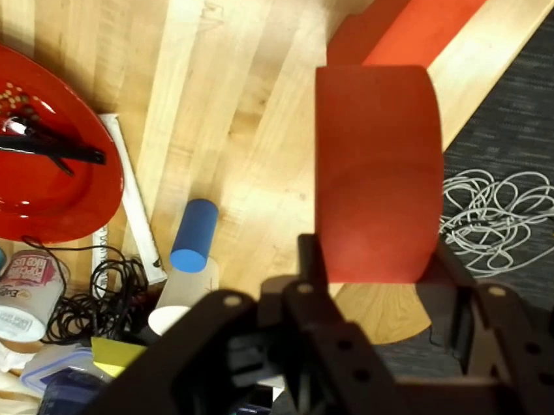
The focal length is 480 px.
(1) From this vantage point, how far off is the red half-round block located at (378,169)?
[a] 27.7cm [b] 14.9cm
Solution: [b] 14.9cm
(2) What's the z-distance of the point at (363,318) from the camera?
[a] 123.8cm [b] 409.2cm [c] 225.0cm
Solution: [a] 123.8cm
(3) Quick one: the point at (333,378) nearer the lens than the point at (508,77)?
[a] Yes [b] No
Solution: [a] Yes
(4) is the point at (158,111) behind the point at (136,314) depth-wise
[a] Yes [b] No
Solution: [b] No
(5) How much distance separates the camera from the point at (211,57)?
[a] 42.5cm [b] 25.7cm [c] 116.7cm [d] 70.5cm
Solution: [a] 42.5cm
